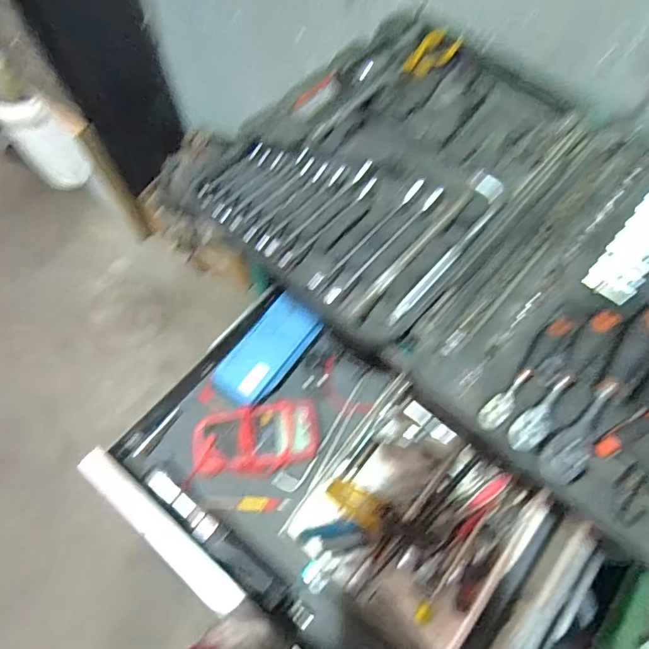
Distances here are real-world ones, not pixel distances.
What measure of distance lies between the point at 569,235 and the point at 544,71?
12.24 inches

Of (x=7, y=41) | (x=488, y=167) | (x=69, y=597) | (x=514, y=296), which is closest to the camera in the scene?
(x=514, y=296)

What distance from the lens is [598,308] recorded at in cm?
53.9

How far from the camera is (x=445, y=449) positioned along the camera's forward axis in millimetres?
683

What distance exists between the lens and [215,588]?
0.568 metres

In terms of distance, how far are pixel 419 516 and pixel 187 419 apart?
1.224 ft

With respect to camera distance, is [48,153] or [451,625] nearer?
[451,625]

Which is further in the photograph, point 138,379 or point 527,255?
point 138,379

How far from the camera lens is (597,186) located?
0.617 metres

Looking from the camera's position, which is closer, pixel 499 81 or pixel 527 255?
pixel 527 255

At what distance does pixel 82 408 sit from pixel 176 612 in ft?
2.408

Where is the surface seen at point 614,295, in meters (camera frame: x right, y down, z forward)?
(0.334, -0.033, 0.543)

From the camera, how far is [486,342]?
0.517 m

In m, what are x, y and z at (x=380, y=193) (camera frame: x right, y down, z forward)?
(0.076, -0.175, 0.632)

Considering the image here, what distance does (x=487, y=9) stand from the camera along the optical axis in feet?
2.414

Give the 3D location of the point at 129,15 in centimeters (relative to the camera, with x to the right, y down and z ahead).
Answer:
(-50.8, -80.5, 123.0)

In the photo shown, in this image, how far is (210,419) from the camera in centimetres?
69.8

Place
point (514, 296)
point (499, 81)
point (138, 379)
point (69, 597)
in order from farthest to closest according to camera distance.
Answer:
point (138, 379) > point (69, 597) > point (499, 81) > point (514, 296)

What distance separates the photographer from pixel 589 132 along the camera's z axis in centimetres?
65.4

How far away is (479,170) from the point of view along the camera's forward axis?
2.117 feet

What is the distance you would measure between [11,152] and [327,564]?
1.955 metres

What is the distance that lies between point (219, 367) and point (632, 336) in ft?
1.796

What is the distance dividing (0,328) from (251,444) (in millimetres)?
1494
